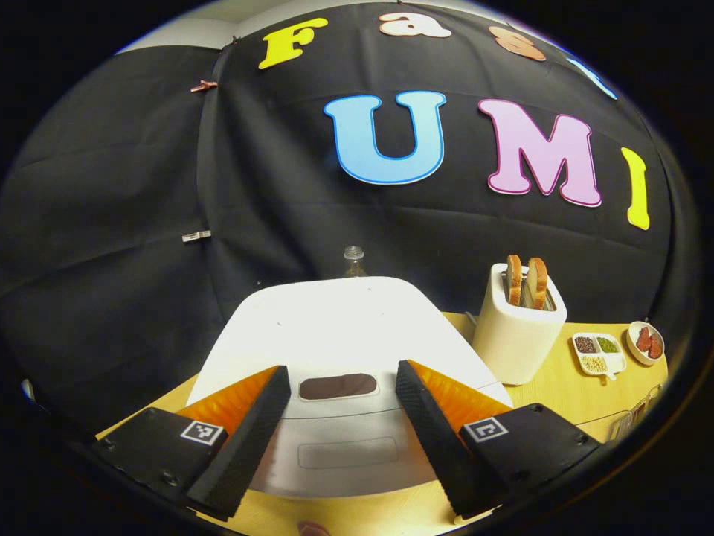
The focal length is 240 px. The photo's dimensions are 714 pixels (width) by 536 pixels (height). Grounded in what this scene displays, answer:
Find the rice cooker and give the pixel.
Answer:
(336, 336)

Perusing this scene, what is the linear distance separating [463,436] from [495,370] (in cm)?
30.6

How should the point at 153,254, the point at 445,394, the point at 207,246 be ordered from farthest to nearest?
the point at 207,246 → the point at 153,254 → the point at 445,394

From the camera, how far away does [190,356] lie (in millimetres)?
683

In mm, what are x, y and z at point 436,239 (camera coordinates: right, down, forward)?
(197, -80, 559)

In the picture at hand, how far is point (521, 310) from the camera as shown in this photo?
267 millimetres

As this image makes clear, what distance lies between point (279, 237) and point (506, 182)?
673mm

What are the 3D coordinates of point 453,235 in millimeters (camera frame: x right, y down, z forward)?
(236, -89, 543)

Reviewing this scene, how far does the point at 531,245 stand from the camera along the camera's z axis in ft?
1.585

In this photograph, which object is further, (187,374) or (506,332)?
(187,374)

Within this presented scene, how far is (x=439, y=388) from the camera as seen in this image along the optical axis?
0.109 metres

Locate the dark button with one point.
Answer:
(338,385)

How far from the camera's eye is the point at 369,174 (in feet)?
1.817

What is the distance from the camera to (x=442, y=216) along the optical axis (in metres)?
0.536

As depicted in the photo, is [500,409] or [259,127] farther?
[259,127]

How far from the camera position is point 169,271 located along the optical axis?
2.020 ft

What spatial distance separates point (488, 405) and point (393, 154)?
589mm

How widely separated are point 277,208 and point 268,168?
0.480 ft

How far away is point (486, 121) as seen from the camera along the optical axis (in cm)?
41.4
